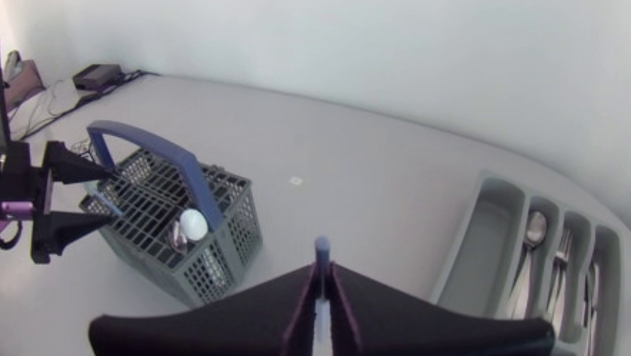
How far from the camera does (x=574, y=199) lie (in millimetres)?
485

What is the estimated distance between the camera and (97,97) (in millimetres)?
916

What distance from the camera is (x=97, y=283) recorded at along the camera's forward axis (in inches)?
15.98

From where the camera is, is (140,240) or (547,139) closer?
(140,240)

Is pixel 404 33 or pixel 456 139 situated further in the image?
pixel 456 139

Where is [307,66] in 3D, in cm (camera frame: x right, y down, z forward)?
(-2.0, -26.2, 73.5)

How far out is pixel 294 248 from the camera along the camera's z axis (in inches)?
17.89

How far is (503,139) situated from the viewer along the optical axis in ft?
2.008

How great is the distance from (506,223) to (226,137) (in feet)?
1.837

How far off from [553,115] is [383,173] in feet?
1.251

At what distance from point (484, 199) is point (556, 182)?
0.208 meters

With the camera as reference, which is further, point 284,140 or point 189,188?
point 284,140

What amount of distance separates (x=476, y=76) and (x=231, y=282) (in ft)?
1.856

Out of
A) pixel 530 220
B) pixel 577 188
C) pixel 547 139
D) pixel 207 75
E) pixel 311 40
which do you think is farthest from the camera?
pixel 207 75

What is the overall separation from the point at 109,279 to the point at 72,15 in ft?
4.469

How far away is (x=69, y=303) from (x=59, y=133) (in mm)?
660

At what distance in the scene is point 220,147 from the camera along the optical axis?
0.643m

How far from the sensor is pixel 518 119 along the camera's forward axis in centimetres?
56.7

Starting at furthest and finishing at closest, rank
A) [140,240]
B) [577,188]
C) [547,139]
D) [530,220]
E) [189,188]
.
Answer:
[547,139] > [577,188] > [530,220] > [140,240] > [189,188]

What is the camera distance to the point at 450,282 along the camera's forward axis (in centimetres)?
39.2

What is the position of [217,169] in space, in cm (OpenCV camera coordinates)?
(-12.5, -1.1, 40.4)

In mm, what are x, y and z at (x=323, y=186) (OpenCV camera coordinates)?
(13, 14, 545)

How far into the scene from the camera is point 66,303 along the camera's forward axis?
0.374 metres
